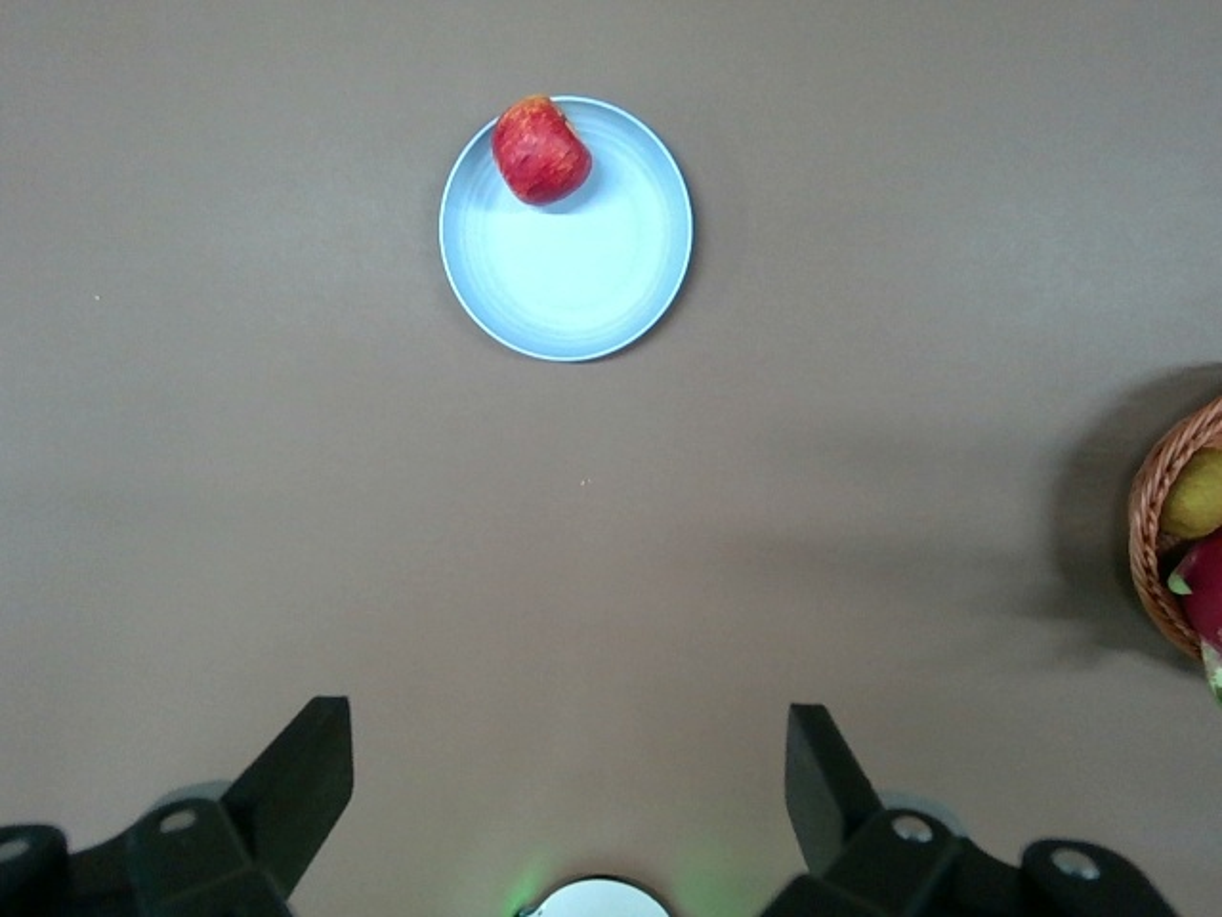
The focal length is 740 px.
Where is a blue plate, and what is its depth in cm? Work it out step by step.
Pixel: (590, 266)
Edges: (449, 276), (686, 185)
Apparent size = √((686 − 449)² + (276 − 185)²) = 254 px
True size ≈ 19.8 cm
Depth = focal length × true size / apparent size = 740 × 19.8 / 254 = 57.7 cm
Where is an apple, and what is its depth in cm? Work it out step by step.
Pixel: (541, 151)
Edges: (508, 110), (567, 195)
Apparent size = √((567 − 508)² + (195 − 110)²) = 103 px
True size ≈ 7.0 cm
Depth = focal length × true size / apparent size = 740 × 7.0 / 103 = 50.3 cm
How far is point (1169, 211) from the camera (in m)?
0.56
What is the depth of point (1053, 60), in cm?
54.7
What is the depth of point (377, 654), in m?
0.68
